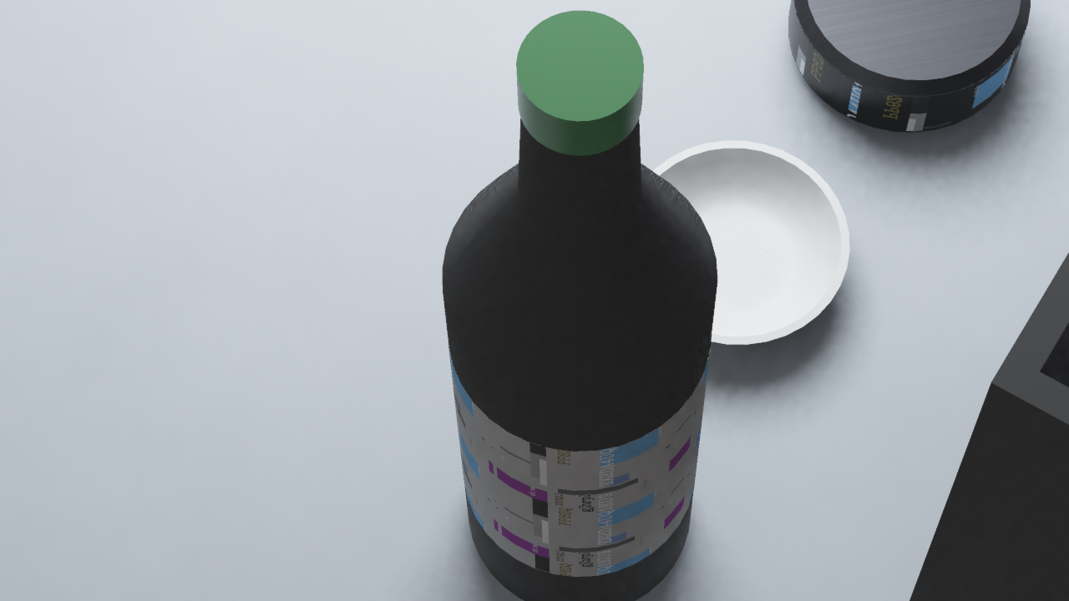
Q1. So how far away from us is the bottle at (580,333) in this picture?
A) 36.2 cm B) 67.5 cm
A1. B) 67.5 cm

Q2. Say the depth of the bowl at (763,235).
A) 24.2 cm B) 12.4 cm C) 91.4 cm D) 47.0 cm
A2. C) 91.4 cm

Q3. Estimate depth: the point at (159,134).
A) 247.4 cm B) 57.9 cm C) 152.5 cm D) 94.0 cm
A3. D) 94.0 cm

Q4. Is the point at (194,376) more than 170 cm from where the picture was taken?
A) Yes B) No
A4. B) No

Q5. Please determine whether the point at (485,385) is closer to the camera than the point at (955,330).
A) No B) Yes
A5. B) Yes

